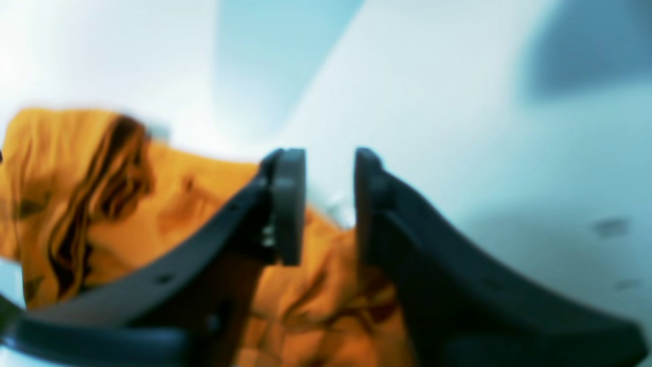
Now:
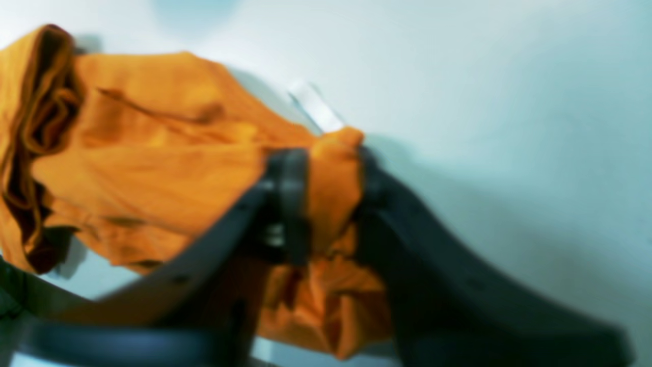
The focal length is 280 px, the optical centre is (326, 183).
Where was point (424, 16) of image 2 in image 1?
[411, 154]
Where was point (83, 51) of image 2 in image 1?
[153, 136]
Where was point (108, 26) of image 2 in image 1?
[178, 120]
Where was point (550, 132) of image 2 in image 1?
[487, 235]
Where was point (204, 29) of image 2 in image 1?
[258, 136]
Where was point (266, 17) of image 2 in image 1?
[305, 137]
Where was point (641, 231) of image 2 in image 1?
hidden
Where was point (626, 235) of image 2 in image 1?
hidden
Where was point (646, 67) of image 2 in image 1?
[539, 202]
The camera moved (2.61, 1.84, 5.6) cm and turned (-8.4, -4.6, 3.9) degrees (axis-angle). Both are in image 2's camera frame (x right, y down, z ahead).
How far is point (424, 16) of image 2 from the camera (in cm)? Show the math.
Match in image 1: (411, 154)
Lens distortion: small
Without the rotation = (411, 154) rotated by (8.4, 4.6, -3.9) degrees = (435, 103)
Shift in y = 103 - 16 = 87 px
Pixels from centre = 103 - 183 = -80 px
Depth = (focal length * move down - pixels from centre * move ahead) / shift = (280 * 1.84 - (-80) * 5.6) / 87 = (515.2 - (-448)) / 87 = 963.2 / 87 = 11.1 cm
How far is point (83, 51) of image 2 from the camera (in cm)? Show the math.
Match in image 1: (153, 136)
Lens distortion: small
Without the rotation = (153, 136) rotated by (8.4, 4.6, -3.9) degrees = (174, 107)
Shift in x = 174 - 83 = 91 px
Pixels from centre = 174 - 326 = -152 px
Depth = (focal length * move right - pixels from centre * move ahead) / shift = (280 * 2.61 - (-152) * 5.6) / 91 = (730.8 - (-851.2)) / 91 = 1582 / 91 = 17.4 cm
